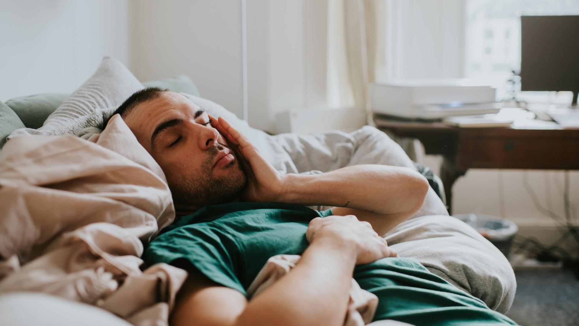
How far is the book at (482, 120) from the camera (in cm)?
200.0
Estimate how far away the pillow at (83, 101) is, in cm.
119.8
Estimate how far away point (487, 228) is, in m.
2.467
